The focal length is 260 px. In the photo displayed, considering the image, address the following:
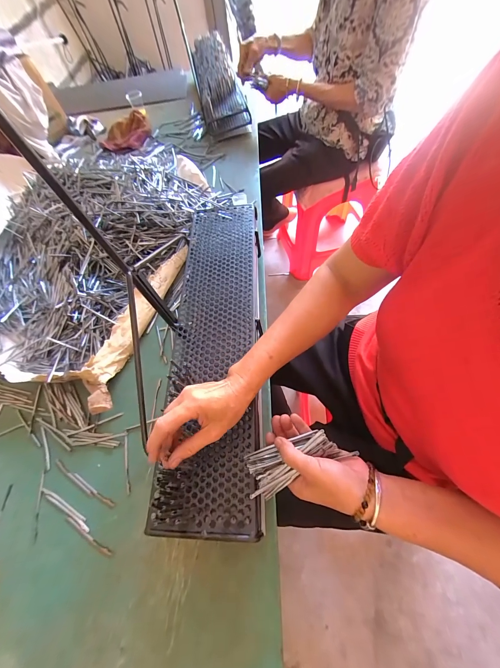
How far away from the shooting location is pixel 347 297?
355mm

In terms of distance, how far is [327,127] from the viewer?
0.82 metres

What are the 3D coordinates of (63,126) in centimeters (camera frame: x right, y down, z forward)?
(-74.2, -82.6, 99.2)

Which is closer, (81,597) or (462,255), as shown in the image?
(462,255)

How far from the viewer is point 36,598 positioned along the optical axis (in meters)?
0.39

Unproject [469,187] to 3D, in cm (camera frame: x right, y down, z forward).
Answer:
(16.2, -10.9, 18.6)

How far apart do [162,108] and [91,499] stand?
1.42 metres

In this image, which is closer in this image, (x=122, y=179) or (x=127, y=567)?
(x=127, y=567)

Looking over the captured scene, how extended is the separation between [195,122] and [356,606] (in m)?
1.77

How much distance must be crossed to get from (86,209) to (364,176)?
0.93 m

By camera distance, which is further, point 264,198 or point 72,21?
point 72,21

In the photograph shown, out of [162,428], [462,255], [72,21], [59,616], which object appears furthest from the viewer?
[72,21]

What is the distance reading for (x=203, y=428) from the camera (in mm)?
300

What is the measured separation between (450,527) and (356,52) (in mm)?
1051

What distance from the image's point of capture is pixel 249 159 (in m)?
0.85

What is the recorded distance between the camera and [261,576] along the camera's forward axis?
1.170 ft

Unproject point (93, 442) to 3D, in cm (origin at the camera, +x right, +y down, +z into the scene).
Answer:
(-28.7, 19.6, 47.3)

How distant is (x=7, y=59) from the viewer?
81.7 cm

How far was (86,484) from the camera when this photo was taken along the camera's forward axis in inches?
17.54

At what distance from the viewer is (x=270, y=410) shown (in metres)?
0.45

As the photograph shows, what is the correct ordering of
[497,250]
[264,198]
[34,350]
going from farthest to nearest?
[264,198] → [34,350] → [497,250]

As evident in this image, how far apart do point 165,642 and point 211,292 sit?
1.866ft

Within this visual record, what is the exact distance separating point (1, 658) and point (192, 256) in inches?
29.28
